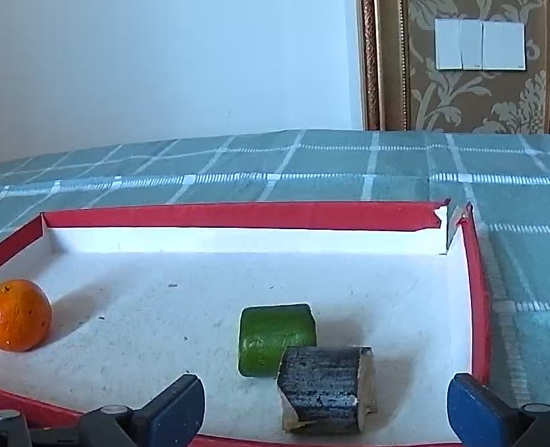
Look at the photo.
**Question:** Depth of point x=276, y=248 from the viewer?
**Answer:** 32.1 centimeters.

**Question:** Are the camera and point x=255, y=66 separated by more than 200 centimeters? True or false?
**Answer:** False.

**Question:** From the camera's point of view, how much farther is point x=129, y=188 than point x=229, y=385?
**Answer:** 28.4 centimeters.

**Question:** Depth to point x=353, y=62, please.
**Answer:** 80.5 centimeters.

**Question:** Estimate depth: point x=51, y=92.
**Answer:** 85.4 centimeters.

